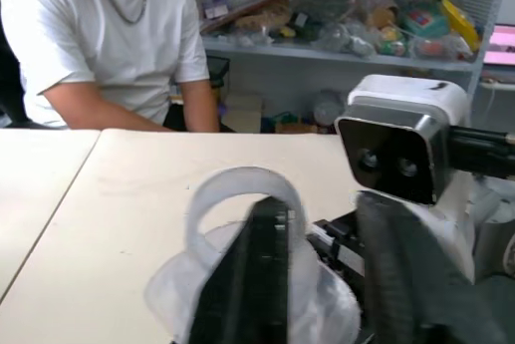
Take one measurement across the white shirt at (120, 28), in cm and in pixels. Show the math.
Actual size: about 39.1 cm
Edge pixels: (5, 31), (198, 27)
Apparent size = sqrt((198 - 5)^2 + (31 - 27)^2) = 193 px
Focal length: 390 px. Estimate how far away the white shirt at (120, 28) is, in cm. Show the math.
Depth = focal length * actual size / apparent size = 390 * 39.1 / 193 = 79.0 cm
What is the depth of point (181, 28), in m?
0.916
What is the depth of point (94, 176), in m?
0.468
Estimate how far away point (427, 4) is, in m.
1.552
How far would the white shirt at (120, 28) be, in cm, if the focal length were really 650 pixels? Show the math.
Depth = focal length * actual size / apparent size = 650 * 39.1 / 193 = 131.7 cm
